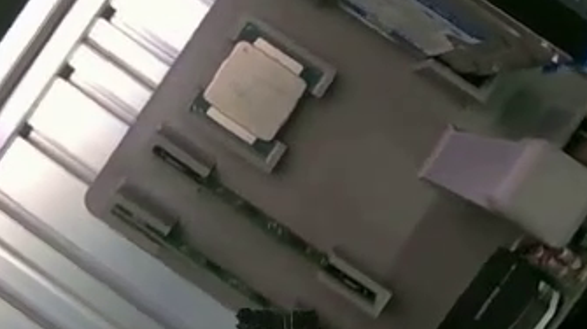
**Question:** When shrinking the frame from the left edge only, which survives the crop longest, the hard drive or the CPU?
**Answer:** the hard drive

**Question:** Which way in the image would the CPU need to slide to cover the hard drive, left or right?
**Answer:** right

**Question:** Cropping slivers off the image's lower edge, which object is lost sooner, the CPU or the ram?
**Answer:** the ram

